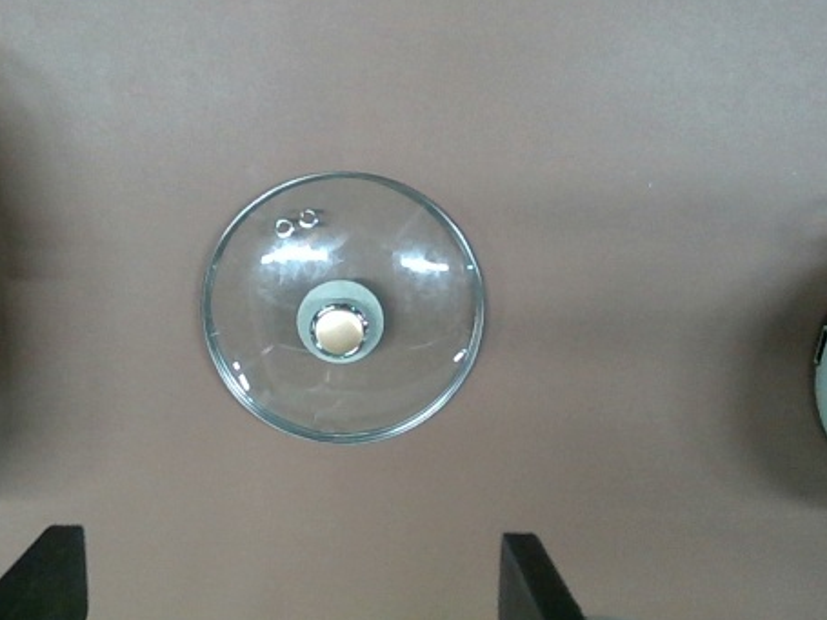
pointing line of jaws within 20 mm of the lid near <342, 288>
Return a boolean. False
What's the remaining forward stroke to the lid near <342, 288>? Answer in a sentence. The forward offset of the lid near <342, 288> from the gripper's fingertips along the gripper's pointing direction is 41.2 cm.
